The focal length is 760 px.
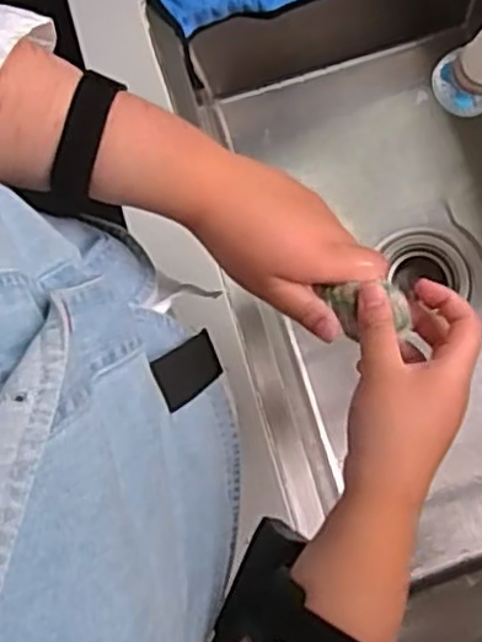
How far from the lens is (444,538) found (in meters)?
0.823

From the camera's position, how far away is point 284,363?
84.3 centimetres

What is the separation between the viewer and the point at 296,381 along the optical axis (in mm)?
838

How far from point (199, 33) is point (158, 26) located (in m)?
0.065

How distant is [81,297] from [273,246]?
6.25 inches

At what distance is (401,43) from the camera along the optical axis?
0.876 meters

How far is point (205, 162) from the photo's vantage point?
0.444 metres

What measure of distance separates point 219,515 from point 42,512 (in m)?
0.242

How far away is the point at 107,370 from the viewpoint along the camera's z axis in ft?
1.071

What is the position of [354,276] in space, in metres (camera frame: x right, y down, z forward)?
(0.074, -0.030, 0.479)

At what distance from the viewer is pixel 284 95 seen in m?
0.908

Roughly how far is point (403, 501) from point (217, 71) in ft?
1.919

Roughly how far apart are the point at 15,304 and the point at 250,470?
35.2 centimetres

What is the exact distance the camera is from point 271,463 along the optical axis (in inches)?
25.62

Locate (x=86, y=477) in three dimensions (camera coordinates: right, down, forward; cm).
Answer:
(-4.9, 4.9, 26.6)

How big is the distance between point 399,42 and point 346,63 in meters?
0.070

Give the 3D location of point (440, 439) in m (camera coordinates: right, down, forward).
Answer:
(0.119, 0.067, 0.451)

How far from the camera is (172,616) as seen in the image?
0.287 m
